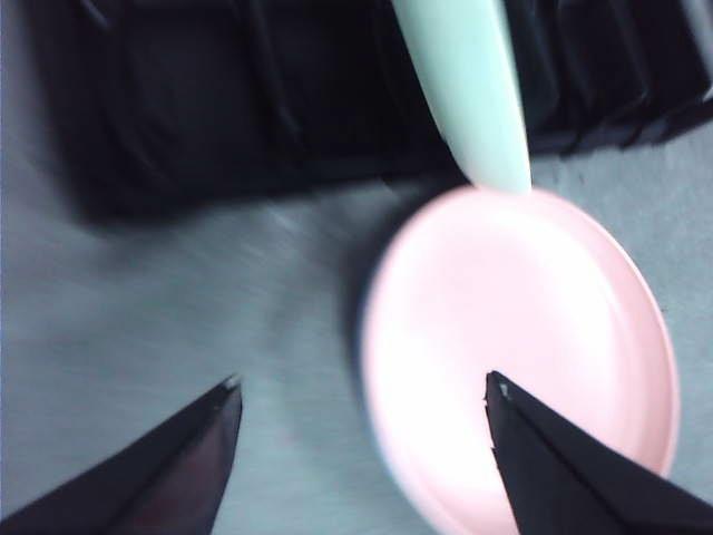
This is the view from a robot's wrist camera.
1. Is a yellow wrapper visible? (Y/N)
N
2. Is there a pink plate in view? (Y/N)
Y
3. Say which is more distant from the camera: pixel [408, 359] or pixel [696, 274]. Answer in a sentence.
It's pixel [696, 274].
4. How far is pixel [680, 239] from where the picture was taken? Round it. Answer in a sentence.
The depth is 38 cm.
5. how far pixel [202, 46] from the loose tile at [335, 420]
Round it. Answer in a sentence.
I don't see the loose tile anywhere in the frame.
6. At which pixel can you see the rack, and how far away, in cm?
[222, 100], 27 cm
